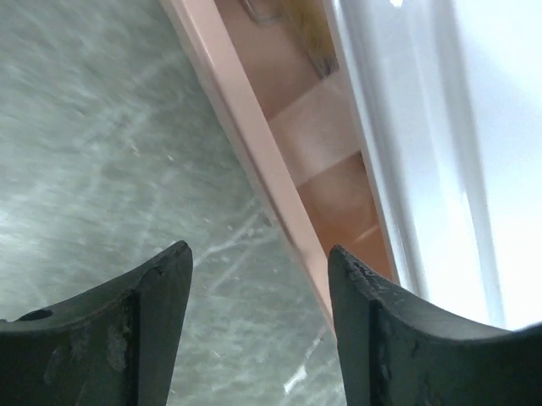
**Please tell me whether pixel (140, 140) or pixel (318, 363) is farther from the camera.**
That's pixel (318, 363).

**How far into the scene is pixel (95, 240), counting from the camera?**
27.7 cm from the camera.

**I'm checking: pixel (146, 74) further than 21 cm from the camera?**
Yep

**Estimate how far from the lens pixel (7, 158) is.**
The depth is 24.1 cm.

**Tell me the distance from the viewpoint to pixel (268, 36).**
Maybe 28.5 cm.

**Please compute the straight-line distance between pixel (140, 140) and pixel (318, 363).**
About 30.2 cm, straight-line.

**Please determine how far apart pixel (268, 36) and pixel (146, 74) are.**
About 9.8 cm.

**Depth of pixel (122, 294) from the viewer?**
Close to 8.8 cm.

